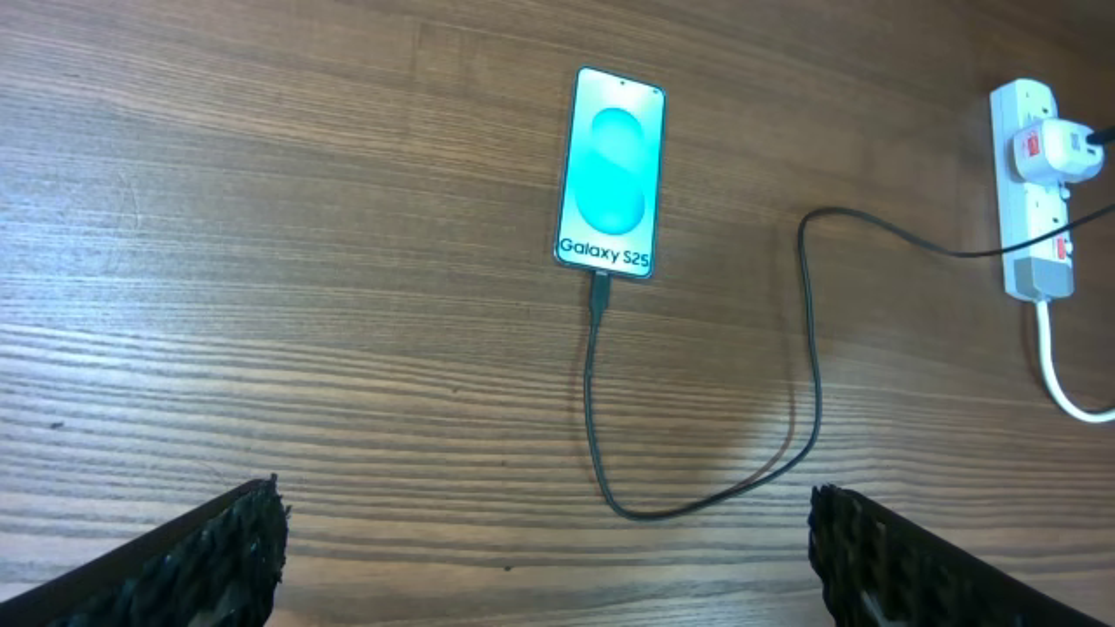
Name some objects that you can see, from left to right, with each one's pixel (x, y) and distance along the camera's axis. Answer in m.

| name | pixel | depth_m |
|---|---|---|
| smartphone | [612, 169] | 0.391 |
| white power strip | [1042, 270] | 0.489 |
| white plug adapter | [1047, 152] | 0.472 |

